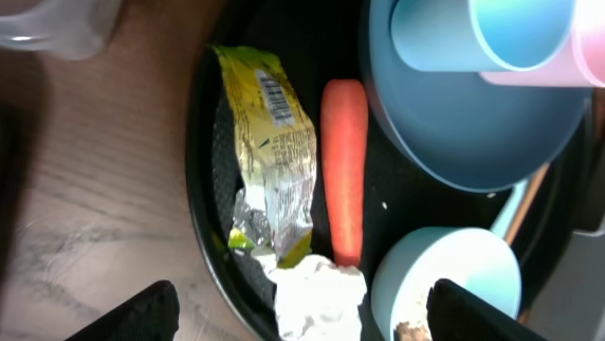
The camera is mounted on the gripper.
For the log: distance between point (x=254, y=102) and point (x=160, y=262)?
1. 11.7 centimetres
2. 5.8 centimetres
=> 1
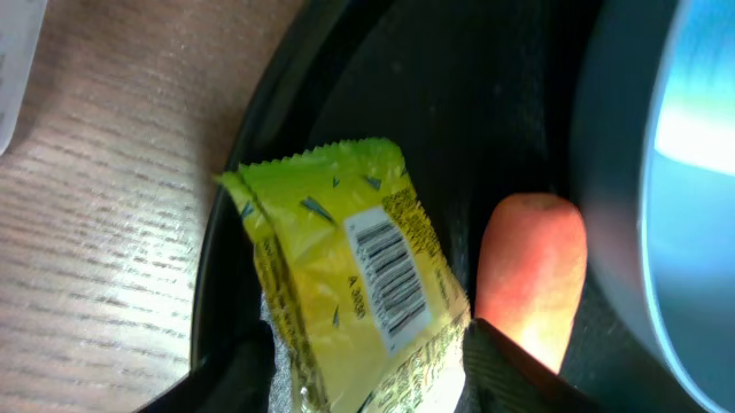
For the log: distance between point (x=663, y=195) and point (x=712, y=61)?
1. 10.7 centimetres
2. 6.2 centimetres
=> 2
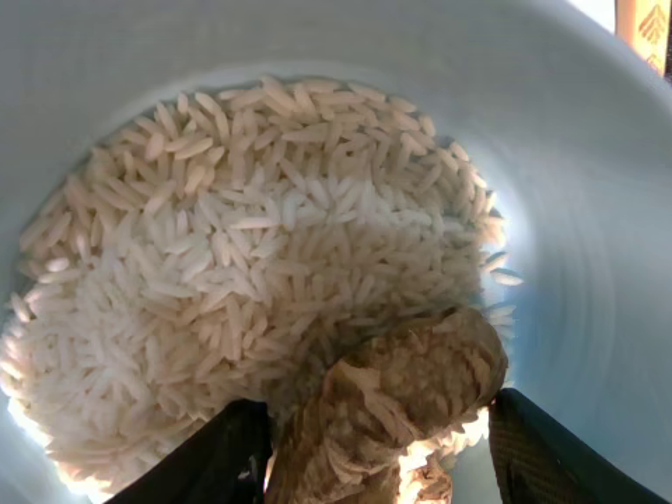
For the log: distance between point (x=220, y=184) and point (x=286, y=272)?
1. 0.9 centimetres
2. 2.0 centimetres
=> 2
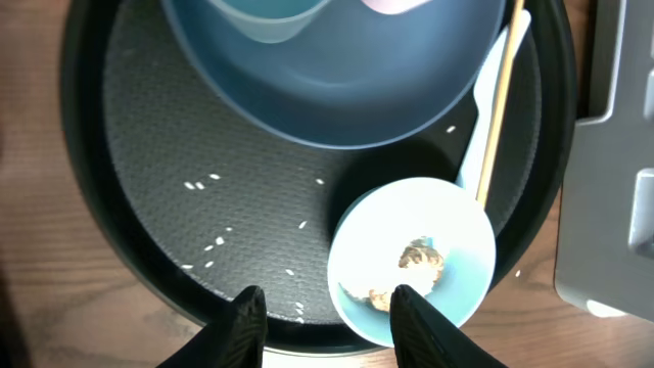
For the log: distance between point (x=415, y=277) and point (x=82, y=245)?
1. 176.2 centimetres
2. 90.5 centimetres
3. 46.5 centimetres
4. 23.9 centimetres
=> 4
